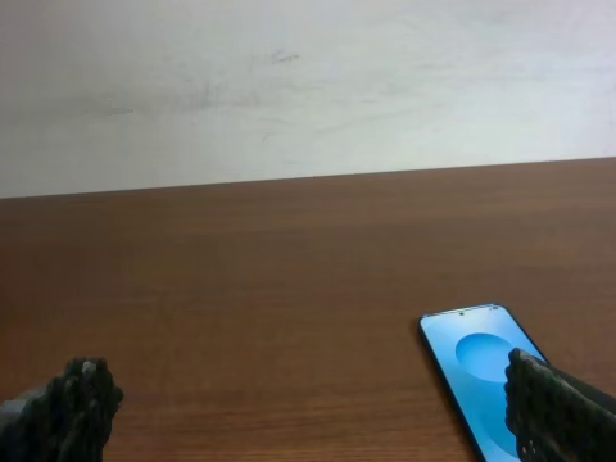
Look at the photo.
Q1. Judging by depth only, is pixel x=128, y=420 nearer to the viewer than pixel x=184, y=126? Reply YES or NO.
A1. YES.

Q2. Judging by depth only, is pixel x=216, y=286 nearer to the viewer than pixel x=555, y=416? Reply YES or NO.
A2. NO.

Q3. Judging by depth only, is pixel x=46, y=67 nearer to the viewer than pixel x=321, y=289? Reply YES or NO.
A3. NO.

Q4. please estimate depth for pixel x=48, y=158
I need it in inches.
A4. 25

